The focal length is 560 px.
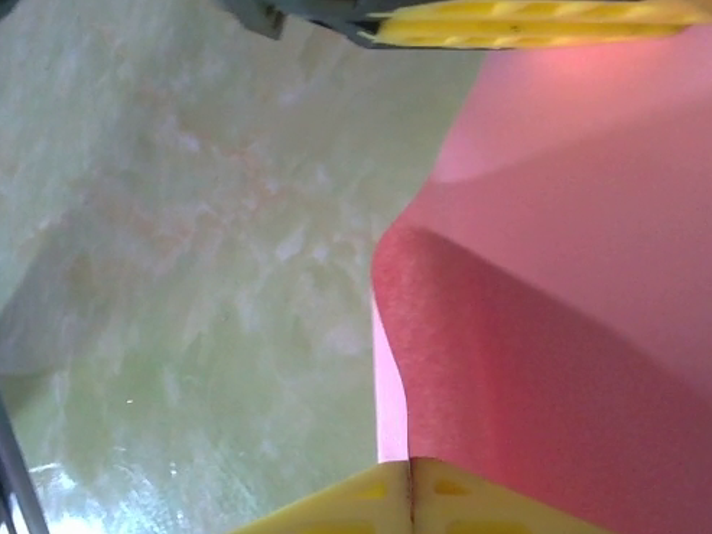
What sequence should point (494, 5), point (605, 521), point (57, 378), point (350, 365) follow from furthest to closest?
point (57, 378) > point (350, 365) > point (605, 521) > point (494, 5)

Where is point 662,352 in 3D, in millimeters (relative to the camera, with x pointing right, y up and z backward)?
(57, -16, -101)

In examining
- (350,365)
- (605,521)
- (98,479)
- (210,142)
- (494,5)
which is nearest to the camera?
(494,5)

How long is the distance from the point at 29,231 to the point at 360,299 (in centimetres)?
28.3

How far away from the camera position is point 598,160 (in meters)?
0.114

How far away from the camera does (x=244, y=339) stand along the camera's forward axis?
0.622 feet

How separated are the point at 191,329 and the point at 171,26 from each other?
144 mm

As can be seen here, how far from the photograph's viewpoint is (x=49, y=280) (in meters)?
0.318

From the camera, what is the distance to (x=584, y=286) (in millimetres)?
113

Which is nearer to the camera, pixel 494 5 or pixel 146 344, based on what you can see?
pixel 494 5

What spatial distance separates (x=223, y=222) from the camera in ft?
0.685

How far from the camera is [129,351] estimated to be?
24.3 centimetres

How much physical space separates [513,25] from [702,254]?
2.14 inches

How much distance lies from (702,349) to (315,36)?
0.150 metres

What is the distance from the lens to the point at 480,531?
0.230 ft

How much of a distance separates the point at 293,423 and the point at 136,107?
0.185m

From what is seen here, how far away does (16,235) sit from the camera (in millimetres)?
370

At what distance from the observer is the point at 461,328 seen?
13.2 centimetres

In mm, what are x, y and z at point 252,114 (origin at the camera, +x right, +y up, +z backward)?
(-37, 55, -206)

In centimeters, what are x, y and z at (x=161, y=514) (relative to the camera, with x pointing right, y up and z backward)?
(-7.0, -9.0, -20.9)

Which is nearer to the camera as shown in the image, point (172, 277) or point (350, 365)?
point (350, 365)

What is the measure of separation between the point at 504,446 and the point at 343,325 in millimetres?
57

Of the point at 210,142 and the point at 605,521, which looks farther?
the point at 210,142
